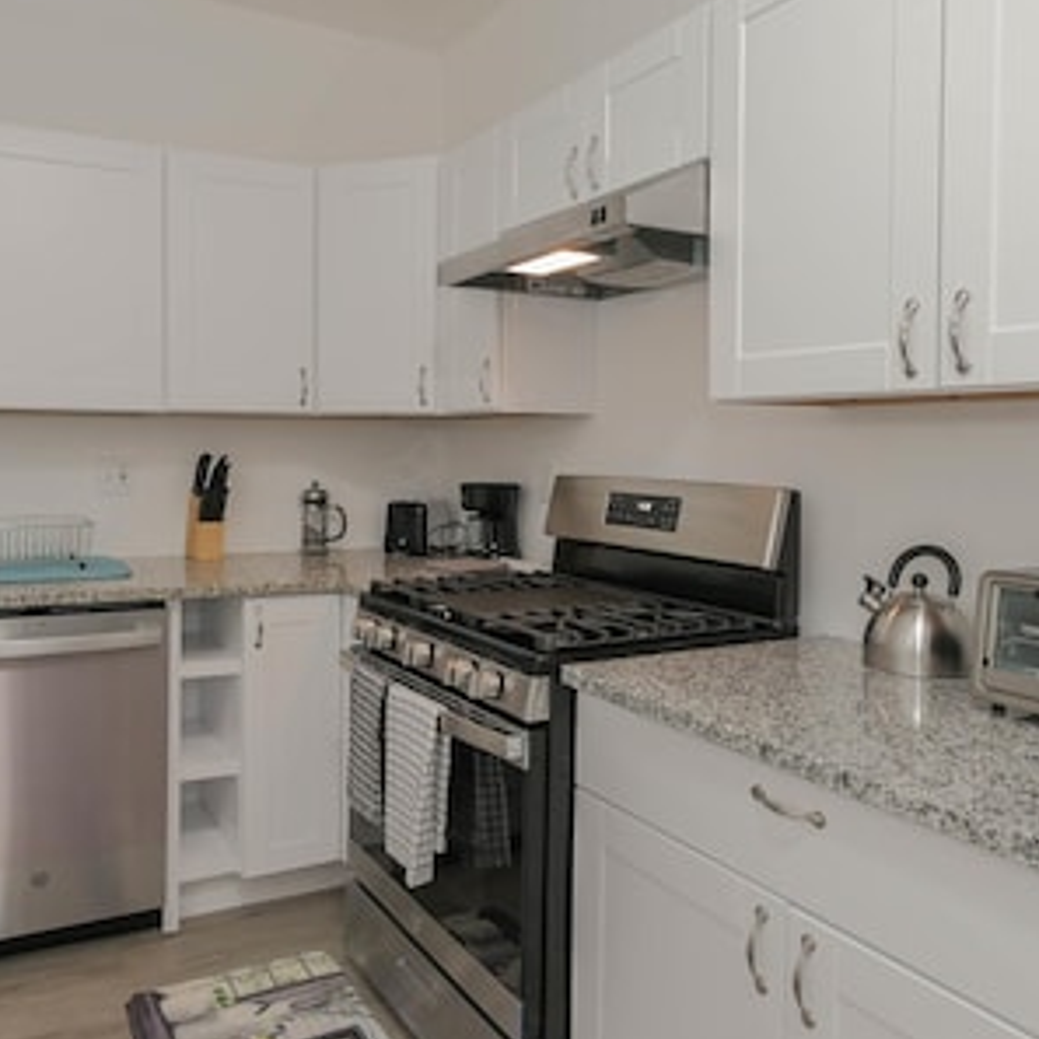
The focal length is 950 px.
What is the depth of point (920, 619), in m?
1.673
